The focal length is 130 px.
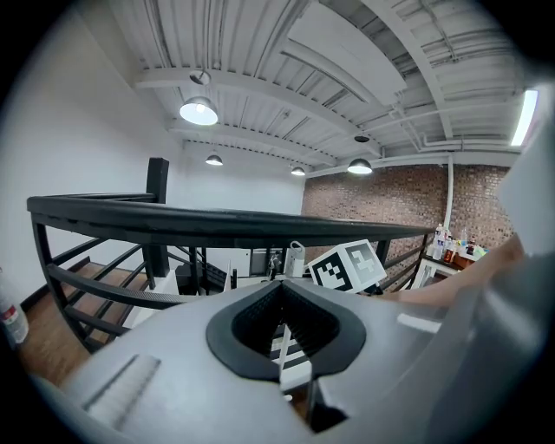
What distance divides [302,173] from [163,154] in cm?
440.4

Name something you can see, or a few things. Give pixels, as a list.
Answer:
- handle [284,347]

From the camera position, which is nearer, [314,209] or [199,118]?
[199,118]

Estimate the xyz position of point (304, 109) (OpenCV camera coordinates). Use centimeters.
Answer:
(45.8, -190.5, 186.8)

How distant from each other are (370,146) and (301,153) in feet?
7.036

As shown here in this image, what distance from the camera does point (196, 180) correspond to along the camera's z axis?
4.399m

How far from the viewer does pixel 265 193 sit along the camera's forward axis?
560.4cm

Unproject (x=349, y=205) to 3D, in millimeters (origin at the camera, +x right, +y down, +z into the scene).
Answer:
(2381, -462, 4041)

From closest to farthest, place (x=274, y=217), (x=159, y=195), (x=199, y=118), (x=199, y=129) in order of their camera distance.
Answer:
(x=274, y=217) → (x=159, y=195) → (x=199, y=118) → (x=199, y=129)

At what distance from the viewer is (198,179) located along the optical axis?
14.504 ft

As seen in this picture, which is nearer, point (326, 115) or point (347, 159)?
point (326, 115)

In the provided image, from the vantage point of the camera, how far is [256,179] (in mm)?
5321

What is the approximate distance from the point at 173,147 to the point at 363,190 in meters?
5.978

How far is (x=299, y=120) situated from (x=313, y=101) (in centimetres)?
82.1

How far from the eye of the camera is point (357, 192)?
3.767m

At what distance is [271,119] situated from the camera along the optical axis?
274.5 centimetres

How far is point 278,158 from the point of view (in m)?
5.520

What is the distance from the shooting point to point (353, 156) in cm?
398.2
